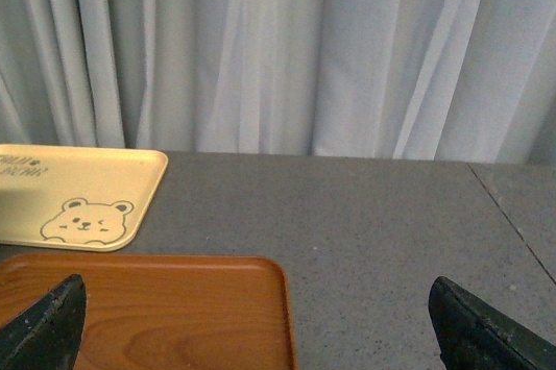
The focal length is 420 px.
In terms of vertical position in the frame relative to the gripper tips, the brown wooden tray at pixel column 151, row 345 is further down.
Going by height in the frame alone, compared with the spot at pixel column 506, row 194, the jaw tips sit lower.
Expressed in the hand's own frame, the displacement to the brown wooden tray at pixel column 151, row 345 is 2.8 inches left, 9.1 inches down and 6.9 inches forward.
